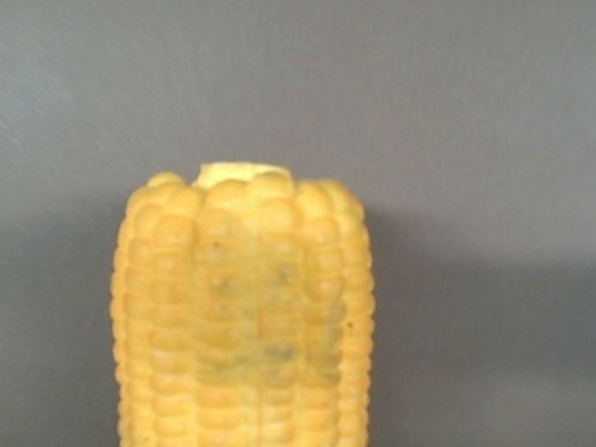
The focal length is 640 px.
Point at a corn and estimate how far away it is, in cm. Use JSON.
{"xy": [245, 303], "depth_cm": 10.9}
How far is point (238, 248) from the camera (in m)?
0.109
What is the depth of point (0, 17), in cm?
17.0
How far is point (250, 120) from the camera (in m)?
0.171
